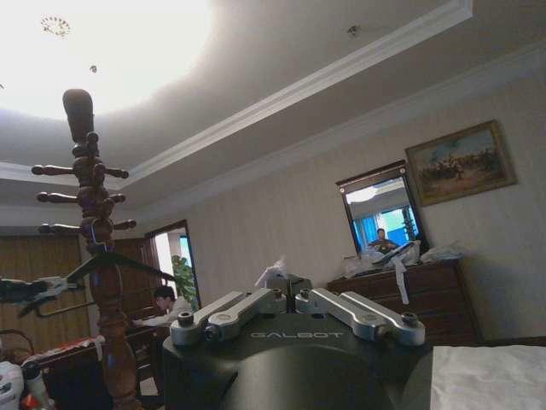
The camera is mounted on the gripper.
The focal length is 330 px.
Between the spot at (531, 101) and the spot at (195, 195), the greater distance from the camera belongs to the spot at (195, 195).
The estimated distance from the spot at (531, 101) to the spot at (395, 275) is 1.92 m.
Seen from the camera, the spot at (372, 169) lies at a depth of 3.50 m.
The depth of the spot at (395, 275) is 2.93 m.
Measured point to point, the spot at (386, 277) and the spot at (451, 168) are 1.22 m apart.
The vector from the spot at (372, 169) to the spot at (426, 198) has a length of 0.60 m.
